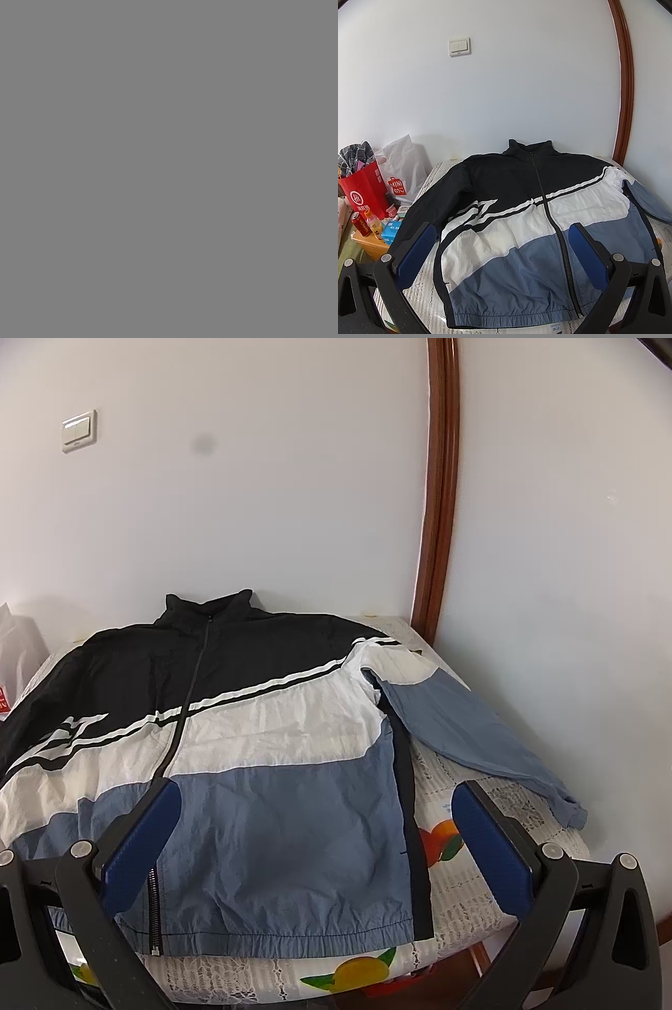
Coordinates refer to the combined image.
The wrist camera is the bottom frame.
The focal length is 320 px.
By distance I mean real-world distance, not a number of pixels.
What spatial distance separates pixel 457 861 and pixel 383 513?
0.625 meters

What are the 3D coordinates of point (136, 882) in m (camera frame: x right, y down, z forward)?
(-0.056, 0.058, 0.063)

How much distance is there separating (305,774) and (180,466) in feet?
1.902

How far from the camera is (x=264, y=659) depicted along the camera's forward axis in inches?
21.19

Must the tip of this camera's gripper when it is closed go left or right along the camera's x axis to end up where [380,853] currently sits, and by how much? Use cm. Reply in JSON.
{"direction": "right", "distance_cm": 4.7}

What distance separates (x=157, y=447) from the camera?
42.1 centimetres

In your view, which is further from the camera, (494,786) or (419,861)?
(494,786)

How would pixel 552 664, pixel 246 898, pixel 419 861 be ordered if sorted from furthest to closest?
pixel 552 664
pixel 419 861
pixel 246 898

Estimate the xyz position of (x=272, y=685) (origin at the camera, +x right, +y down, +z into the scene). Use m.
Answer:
(-0.096, 0.017, 0.478)

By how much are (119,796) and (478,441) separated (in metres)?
0.750

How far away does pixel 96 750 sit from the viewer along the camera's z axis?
1.053 feet

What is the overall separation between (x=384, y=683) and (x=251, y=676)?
0.209m

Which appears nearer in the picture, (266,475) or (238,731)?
(238,731)

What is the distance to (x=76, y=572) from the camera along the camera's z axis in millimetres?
497

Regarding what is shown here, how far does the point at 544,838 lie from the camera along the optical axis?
28.1cm

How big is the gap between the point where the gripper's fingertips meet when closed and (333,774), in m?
0.208

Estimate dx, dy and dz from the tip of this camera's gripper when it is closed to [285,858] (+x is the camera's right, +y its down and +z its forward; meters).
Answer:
(-0.038, 0.115, 0.114)

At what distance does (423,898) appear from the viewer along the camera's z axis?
221 mm

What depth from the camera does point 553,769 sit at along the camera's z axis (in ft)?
1.367

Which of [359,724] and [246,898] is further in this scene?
[359,724]

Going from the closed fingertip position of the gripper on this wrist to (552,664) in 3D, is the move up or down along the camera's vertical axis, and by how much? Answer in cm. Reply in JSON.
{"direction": "up", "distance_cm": 6.1}

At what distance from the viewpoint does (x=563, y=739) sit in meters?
0.398

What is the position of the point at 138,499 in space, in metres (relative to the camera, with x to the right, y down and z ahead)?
(-0.377, -0.347, 0.468)

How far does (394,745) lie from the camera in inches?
14.25

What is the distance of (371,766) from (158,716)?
29.4 centimetres

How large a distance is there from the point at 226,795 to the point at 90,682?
1.214 feet

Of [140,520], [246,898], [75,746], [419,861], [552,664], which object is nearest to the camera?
[246,898]
